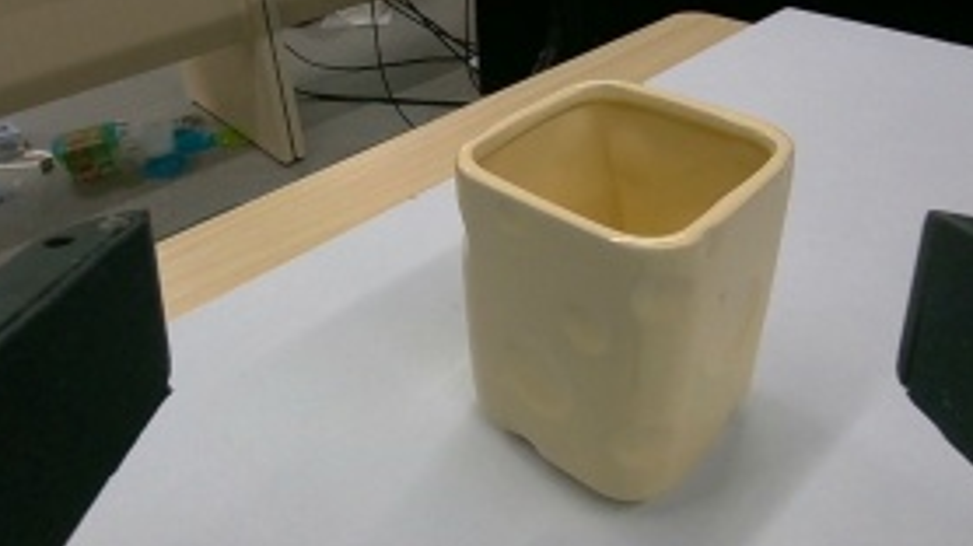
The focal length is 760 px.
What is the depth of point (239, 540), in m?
0.237
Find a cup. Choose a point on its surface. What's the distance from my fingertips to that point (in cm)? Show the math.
Where the fingertips would meet: at (541, 225), depth ≈ 11.2 cm
Cup: at (621, 278), depth ≈ 19.1 cm
Ahead = object depth - fingertip depth = 19.1 - 11.2 = 7.9 cm
Right of the fingertips ≈ 2.8 cm
Down from the fingertips ≈ 1.8 cm
Total distance = √(ahead² + right² + down²) = √(7.9² + 2.8² + 1.8²) = 8.6 cm
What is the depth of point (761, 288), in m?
0.231
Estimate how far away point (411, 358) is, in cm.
30.5
